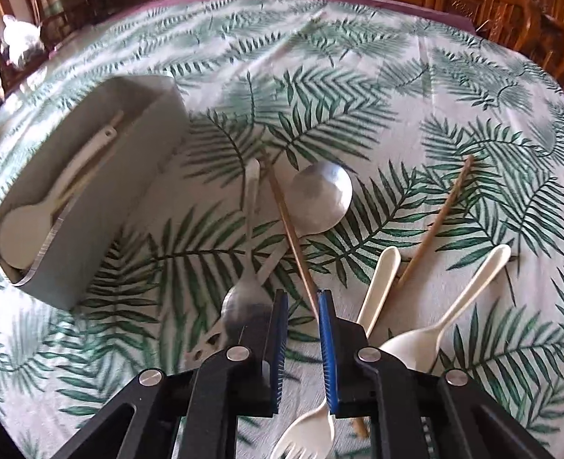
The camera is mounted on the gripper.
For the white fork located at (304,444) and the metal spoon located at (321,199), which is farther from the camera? The metal spoon
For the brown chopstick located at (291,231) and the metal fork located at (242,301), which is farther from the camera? The brown chopstick
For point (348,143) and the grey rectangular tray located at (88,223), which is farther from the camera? Point (348,143)
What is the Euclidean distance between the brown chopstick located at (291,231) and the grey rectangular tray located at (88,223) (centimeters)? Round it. 14 centimeters
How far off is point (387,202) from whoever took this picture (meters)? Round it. 0.19 meters
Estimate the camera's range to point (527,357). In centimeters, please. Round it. 12 centimeters
